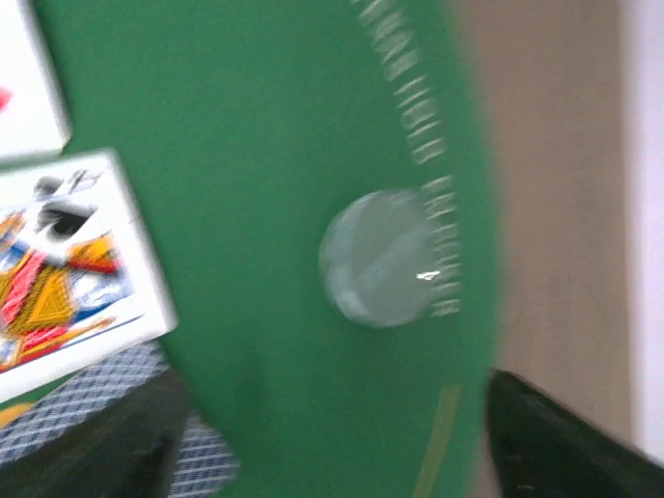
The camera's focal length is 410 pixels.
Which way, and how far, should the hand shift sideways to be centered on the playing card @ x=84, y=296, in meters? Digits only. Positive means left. +0.08
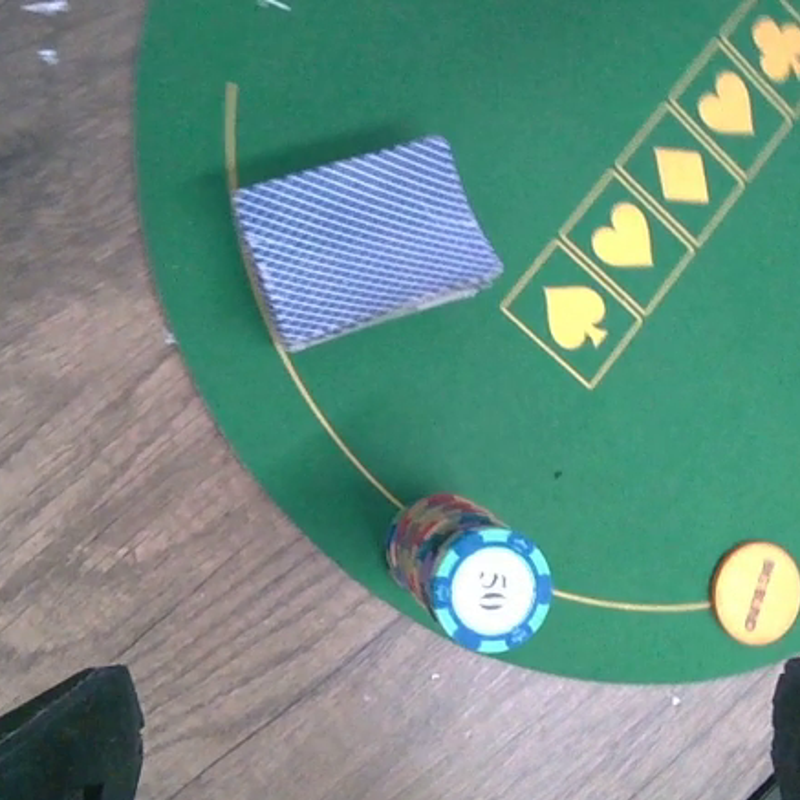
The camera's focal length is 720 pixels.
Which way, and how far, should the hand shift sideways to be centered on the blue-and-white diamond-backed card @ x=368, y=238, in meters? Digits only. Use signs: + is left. +0.03
